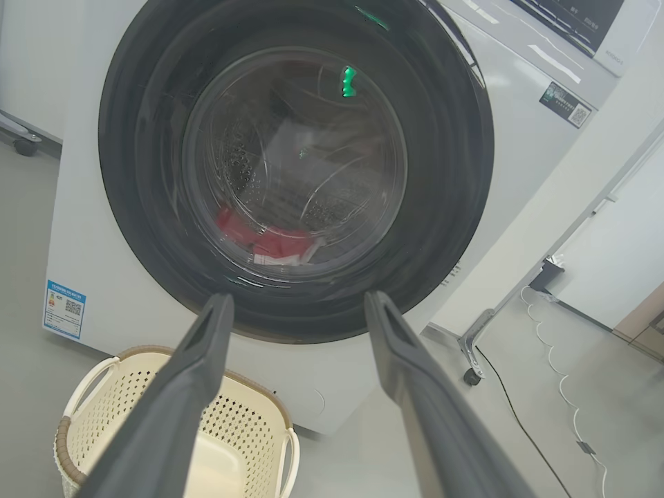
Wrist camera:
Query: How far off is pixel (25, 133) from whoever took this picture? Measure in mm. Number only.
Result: 925
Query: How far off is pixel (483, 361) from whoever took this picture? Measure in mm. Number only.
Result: 1374
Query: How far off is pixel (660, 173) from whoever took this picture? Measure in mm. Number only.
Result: 2658
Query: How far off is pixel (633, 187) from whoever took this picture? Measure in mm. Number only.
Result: 2707
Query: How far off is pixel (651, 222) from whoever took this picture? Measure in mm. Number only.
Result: 2825
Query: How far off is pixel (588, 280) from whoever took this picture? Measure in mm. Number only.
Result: 3027
